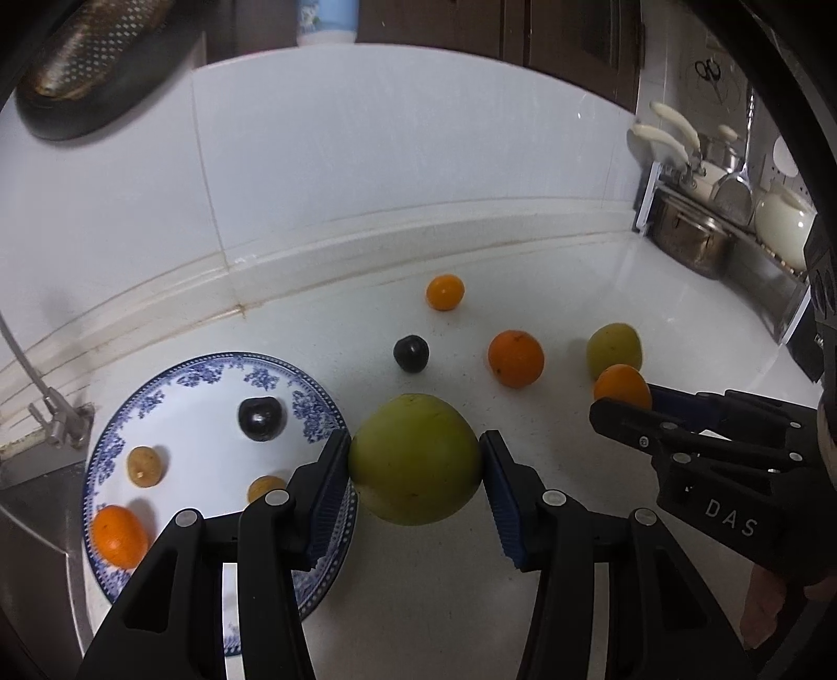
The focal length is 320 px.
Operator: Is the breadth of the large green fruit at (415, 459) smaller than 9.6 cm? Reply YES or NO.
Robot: YES
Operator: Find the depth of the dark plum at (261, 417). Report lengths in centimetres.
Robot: Approximately 17.6 cm
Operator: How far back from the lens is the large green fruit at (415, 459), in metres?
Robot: Approximately 0.093 m
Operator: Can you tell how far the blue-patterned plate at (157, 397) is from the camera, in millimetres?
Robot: Approximately 195 mm
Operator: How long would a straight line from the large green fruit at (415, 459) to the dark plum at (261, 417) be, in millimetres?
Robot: Approximately 125 mm
